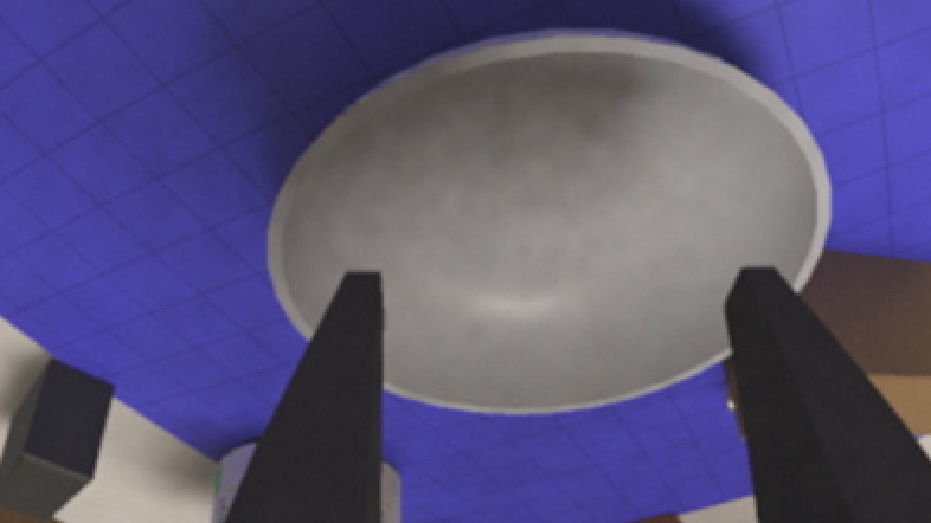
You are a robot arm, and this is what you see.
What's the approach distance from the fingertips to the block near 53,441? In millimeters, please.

21

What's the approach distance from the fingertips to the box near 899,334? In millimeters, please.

21

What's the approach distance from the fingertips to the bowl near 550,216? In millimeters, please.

47

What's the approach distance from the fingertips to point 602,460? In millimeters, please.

49

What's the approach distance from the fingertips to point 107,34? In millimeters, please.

52

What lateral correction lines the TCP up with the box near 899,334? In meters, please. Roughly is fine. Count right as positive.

0.10

